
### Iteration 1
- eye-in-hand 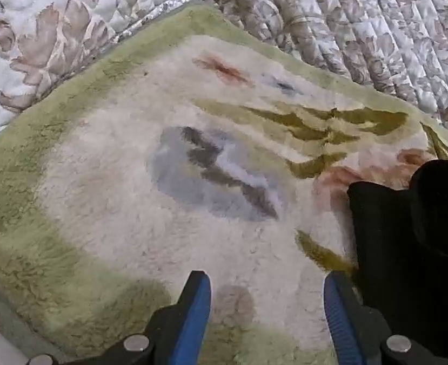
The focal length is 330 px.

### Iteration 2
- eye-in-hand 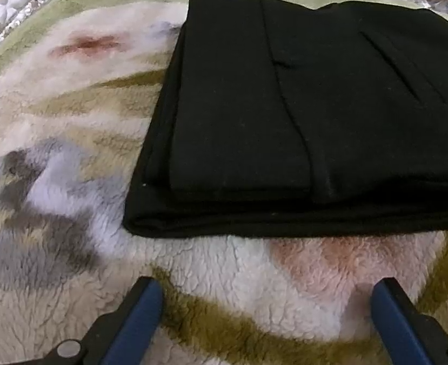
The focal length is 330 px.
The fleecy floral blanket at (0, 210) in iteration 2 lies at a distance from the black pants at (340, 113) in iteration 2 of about sixteen centimetres.
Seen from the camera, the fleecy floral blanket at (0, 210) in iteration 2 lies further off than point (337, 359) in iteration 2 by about four centimetres.
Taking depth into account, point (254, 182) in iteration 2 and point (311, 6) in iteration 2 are twenty-seven centimetres apart.
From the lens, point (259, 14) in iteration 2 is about twenty centimetres away.
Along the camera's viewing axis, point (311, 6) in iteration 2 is thirty centimetres out.
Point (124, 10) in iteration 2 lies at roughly twenty-nine centimetres from the camera.
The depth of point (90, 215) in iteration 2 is thirteen centimetres.
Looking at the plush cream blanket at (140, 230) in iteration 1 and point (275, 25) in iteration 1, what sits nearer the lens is the plush cream blanket at (140, 230) in iteration 1.
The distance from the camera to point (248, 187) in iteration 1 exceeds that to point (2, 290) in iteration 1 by ten centimetres.
